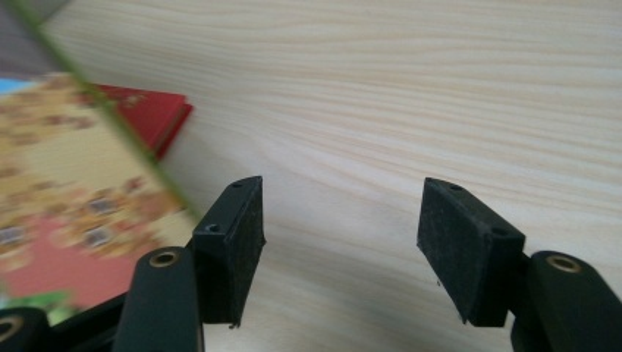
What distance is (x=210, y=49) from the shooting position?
0.739ft

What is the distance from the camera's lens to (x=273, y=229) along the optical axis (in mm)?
144

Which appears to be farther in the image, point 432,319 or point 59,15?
point 59,15

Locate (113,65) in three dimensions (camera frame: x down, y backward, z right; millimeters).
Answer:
(-82, -233, -145)

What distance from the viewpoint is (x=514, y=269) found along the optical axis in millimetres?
66

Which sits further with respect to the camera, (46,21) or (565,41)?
(46,21)

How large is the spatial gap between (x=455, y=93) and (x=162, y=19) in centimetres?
23.2

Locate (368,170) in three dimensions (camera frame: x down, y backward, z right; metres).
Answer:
(-0.002, -0.153, 0.028)

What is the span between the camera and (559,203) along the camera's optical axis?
0.429ft

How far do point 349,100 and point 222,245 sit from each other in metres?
0.133

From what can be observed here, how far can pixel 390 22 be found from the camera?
8.26 inches

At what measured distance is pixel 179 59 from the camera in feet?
0.737

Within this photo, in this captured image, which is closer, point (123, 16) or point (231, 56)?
point (231, 56)

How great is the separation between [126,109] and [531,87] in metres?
0.225

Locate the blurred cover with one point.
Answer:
(74, 204)

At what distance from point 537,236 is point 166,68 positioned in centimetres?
23.5

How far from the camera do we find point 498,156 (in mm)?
147

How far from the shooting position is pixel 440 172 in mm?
147
